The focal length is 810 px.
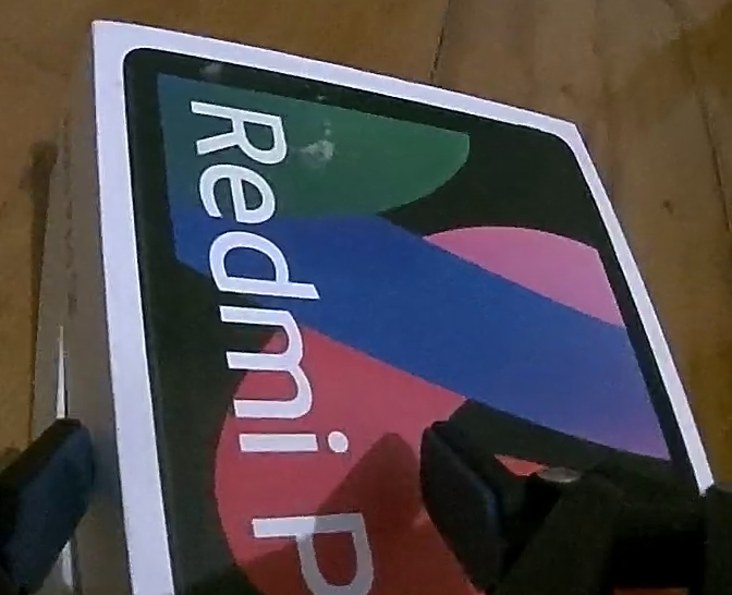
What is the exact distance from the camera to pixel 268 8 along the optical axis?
14.37 inches

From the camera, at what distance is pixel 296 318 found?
0.14 m

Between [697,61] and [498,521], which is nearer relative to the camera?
[498,521]

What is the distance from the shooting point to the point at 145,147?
5.79 inches

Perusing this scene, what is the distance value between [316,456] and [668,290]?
36.6cm

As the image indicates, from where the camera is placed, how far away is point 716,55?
0.79m

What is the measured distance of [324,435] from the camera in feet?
0.45

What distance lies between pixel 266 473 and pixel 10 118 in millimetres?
185

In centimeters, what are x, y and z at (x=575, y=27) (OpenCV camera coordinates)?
(16.1, -19.9, 57.2)

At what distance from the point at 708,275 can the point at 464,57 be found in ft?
0.69

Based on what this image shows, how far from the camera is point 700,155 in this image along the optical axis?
59.3 cm

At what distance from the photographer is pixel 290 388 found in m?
0.14

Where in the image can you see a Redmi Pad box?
(387, 283)

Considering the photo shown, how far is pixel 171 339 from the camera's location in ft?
0.43

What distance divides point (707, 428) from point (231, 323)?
1.131 ft

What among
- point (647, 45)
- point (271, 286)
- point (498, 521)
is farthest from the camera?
point (647, 45)

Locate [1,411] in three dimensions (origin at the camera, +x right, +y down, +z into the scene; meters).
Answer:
(-0.099, 0.032, 0.205)
